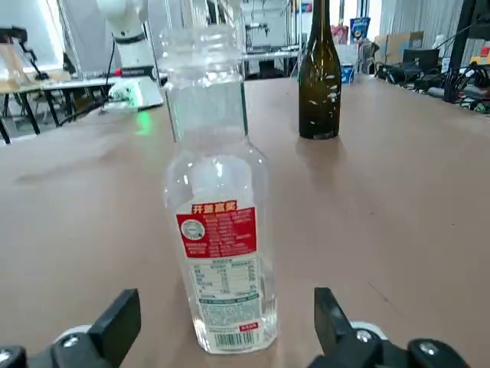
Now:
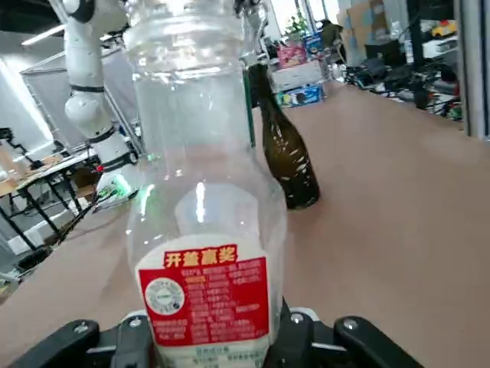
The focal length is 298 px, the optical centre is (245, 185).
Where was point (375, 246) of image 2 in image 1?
[388, 170]
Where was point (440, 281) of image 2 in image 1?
[448, 197]
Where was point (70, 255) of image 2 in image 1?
[67, 135]
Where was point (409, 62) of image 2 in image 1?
[443, 73]
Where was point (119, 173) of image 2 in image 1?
[137, 82]
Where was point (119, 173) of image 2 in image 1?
[136, 81]
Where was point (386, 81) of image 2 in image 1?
[416, 81]
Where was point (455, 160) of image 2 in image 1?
[477, 134]
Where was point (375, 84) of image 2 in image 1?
[405, 82]
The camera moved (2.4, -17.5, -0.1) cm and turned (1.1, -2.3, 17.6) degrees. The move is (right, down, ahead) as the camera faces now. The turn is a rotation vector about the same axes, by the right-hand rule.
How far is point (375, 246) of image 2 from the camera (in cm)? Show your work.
In image 1: (388, 170)
Lens distortion: small
Without the rotation = (388, 170) rotated by (-1.1, 2.3, -17.6) degrees = (392, 130)
Disparity in y = 130 − 246 = -116 px
Pixels from centre = 130 − 185 = -55 px
Depth = (focal length × move down − pixels from centre × move ahead) / disparity = (298 × (-17.5) − (-55) × (-0.1)) / (-116) = (-5215 − 5.5) / (-116) = -5220.5 / (-116) = 45.0 cm
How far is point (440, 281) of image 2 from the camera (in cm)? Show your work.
In image 1: (448, 197)
Lens distortion: small
Without the rotation = (448, 197) rotated by (-1.1, 2.3, -17.6) degrees = (460, 138)
Disparity in y = 138 − 281 = -143 px
Pixels from centre = 138 − 185 = -47 px
Depth = (focal length × move down − pixels from centre × move ahead) / disparity = (298 × (-17.5) − (-47) × (-0.1)) / (-143) = (-5215 − 4.7) / (-143) = -5219.7 / (-143) = 36.5 cm
